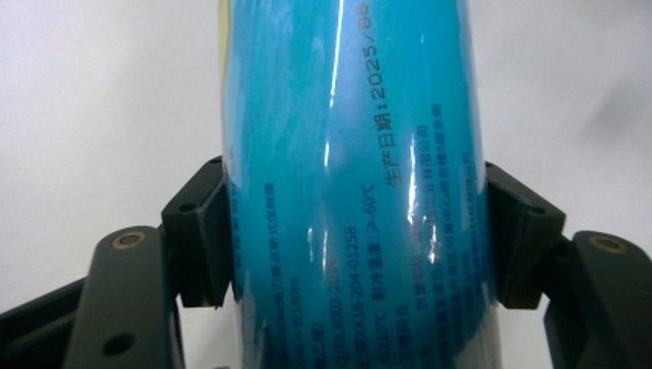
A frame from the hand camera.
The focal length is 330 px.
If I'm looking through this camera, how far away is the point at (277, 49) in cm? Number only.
7.0

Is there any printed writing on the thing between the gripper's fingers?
Yes, it has lines of printed text on it.

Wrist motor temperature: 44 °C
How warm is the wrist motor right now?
The wrist motor is at 44 °C.

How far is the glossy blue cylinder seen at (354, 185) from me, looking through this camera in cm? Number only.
6.6

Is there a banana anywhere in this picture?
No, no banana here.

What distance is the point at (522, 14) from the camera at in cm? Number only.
15.3

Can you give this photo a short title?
Blue wrapped roll in gripper

